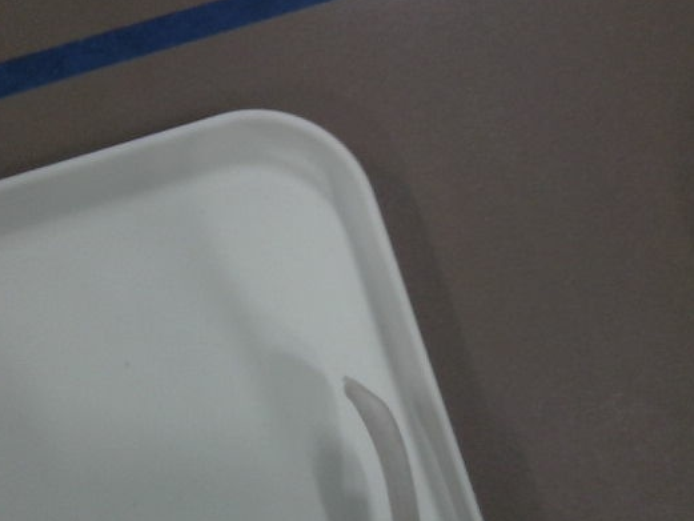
<question>the depth at pixel <268, 231> (inches)? Just the number.</question>
<answer>7.1</answer>
<question>How far from the camera would you say pixel <232, 493> is (inches)? Just the number.</question>
<answer>6.8</answer>
<question>pixel <32, 15> further than 3.4 inches from cam</question>
<answer>yes</answer>
<question>From pixel <268, 231>, how far is pixel <693, 61> (inches)? Just the number.</question>
<answer>6.0</answer>
<question>What depth would a depth sensor at the camera report for pixel <239, 376> (inches)? Just the number.</question>
<answer>7.0</answer>
